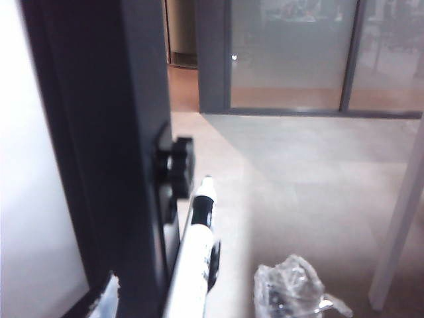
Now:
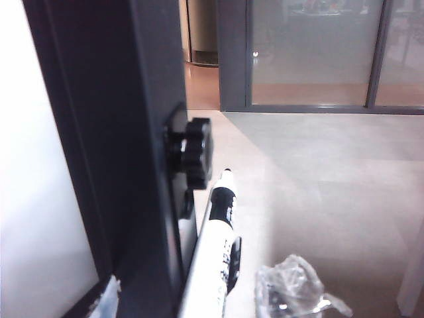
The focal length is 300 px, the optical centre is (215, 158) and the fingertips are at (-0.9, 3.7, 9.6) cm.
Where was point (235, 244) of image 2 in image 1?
[214, 248]
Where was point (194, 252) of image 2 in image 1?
[177, 255]
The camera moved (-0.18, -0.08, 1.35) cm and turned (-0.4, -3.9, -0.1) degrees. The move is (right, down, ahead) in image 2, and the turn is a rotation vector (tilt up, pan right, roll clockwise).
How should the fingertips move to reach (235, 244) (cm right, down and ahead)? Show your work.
Match in image 1: (214, 248)
Lens distortion: small
With the camera's turn undone = (214, 248) rotated by (0.4, 3.9, 0.1) degrees = (234, 246)
Parallax in y = 246 − 244 = 2 px, too small to triangulate
Depth by eye ≈ 12.3 cm
Right of the camera = (x − centre x) × depth ÷ focal length = (235 − 215) × 12.3 ÷ 300 = 0.8 cm
Down from the camera = (y − centre y) × depth ÷ focal length = (244 − 158) × 12.3 ÷ 300 = 3.5 cm
From the fingertips = (right, down, depth) − fingertips = (0.8, 3.5, 12.3) − (-0.9, 3.7, 9.6) = (1.7, -0.2, 2.7) cm
Is that point where the fingertips would close? no
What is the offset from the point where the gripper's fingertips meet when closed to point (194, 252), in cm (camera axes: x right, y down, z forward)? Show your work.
Match in image 1: (177, 255)
Lens distortion: small
With the camera's turn undone = (177, 255) rotated by (0.4, 3.9, 0.1) degrees = (197, 252)
Parallax in x = 197 − 194 = 3 px, too small to triangulate
Depth by eye ≈ 11.7 cm
Right of the camera = (x − centre x) × depth ÷ focal length = (194 − 215) × 11.7 ÷ 300 = -0.8 cm
Down from the camera = (y − centre y) × depth ÷ focal length = (252 − 158) × 11.7 ÷ 300 = 3.7 cm
From the fingertips = (right, down, depth) − fingertips = (-0.8, 3.7, 11.7) − (-0.9, 3.7, 9.6) = (0.1, 0.0, 2.1) cm
Is that point where the fingertips would close? no
